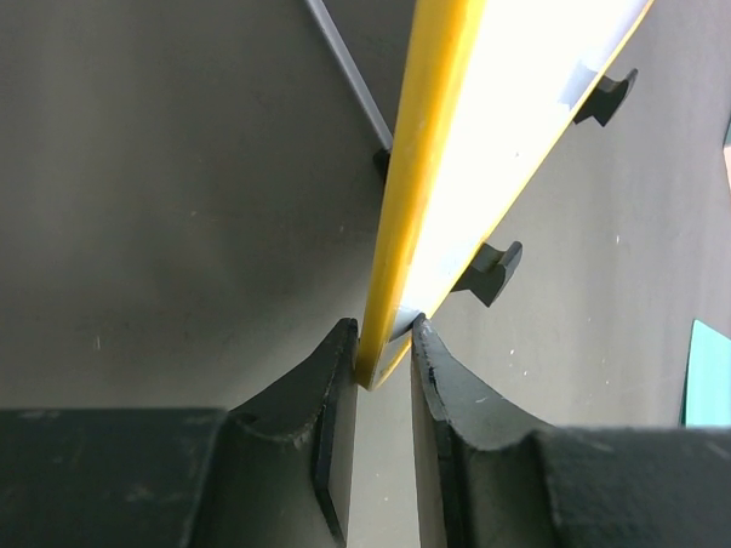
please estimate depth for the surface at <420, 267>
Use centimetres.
10
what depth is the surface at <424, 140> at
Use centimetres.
6
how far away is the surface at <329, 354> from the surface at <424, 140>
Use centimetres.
6
